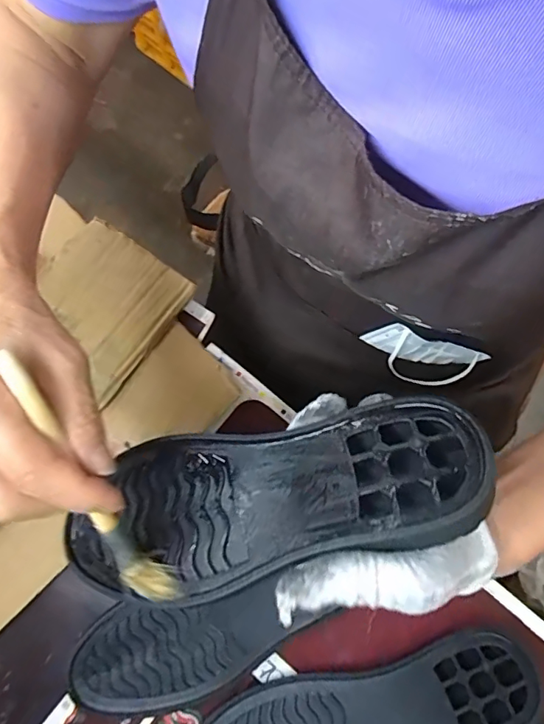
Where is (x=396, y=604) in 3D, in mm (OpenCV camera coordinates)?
(53, 102, 221)

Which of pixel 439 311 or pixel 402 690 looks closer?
pixel 439 311

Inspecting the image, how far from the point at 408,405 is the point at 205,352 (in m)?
0.21

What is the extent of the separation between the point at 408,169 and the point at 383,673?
35.7 cm

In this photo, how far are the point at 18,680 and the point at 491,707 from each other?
33.8 centimetres

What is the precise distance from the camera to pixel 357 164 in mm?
209

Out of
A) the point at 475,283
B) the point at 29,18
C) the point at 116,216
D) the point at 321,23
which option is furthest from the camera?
the point at 116,216

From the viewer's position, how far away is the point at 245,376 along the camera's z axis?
0.43m

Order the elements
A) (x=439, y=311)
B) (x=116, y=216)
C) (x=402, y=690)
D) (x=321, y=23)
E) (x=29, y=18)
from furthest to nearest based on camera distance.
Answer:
(x=116, y=216)
(x=402, y=690)
(x=29, y=18)
(x=439, y=311)
(x=321, y=23)

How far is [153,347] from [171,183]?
1.09 meters

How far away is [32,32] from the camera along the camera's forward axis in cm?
30.0

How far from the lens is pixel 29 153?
289 millimetres

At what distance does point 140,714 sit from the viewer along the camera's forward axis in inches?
15.47

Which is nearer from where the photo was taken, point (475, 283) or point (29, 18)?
point (475, 283)

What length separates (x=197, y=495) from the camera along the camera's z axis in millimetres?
279

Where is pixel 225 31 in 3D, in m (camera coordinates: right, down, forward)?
(-0.022, -0.155, 0.216)

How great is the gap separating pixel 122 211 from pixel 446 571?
1274 millimetres

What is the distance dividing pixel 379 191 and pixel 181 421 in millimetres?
268

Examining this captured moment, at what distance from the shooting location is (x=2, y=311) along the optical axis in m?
0.24

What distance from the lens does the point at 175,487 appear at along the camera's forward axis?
0.940ft

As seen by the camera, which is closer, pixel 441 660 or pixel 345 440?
pixel 345 440

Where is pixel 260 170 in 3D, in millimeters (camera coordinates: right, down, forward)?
(-6, -96, 236)

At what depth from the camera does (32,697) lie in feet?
1.32
